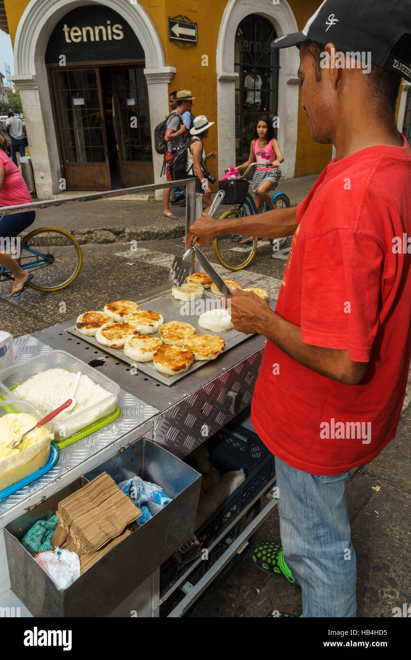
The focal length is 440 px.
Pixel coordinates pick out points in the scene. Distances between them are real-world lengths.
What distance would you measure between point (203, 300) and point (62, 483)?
1.53 metres

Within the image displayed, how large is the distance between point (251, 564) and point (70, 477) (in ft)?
4.86

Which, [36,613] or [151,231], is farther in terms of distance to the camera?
[151,231]

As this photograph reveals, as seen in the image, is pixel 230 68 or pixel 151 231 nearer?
pixel 151 231

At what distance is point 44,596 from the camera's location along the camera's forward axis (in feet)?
3.93

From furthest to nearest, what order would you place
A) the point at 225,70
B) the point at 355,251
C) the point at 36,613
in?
the point at 225,70, the point at 36,613, the point at 355,251

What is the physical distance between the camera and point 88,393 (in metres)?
1.68

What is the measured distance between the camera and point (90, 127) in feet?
35.7

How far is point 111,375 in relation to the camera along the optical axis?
1982 millimetres

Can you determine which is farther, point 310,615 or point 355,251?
point 310,615

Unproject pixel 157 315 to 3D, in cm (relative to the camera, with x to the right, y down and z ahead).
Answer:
(-27, -8, 243)

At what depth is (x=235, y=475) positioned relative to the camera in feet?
8.63

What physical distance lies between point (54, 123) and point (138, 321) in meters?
10.4

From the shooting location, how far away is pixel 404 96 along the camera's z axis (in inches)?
631

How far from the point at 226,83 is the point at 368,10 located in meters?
10.5

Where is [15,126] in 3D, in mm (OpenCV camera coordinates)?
(-5820, -6227, 13391)

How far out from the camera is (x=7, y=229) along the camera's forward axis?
5.09m

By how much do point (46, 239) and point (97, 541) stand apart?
5.08 meters

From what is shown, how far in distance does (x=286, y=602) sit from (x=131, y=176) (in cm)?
1088

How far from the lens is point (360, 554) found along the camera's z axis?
2.46 meters

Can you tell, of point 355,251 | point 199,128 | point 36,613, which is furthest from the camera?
point 199,128

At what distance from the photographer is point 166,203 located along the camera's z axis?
8.69 m

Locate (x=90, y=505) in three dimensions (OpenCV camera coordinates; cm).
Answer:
(-35, 54, 135)
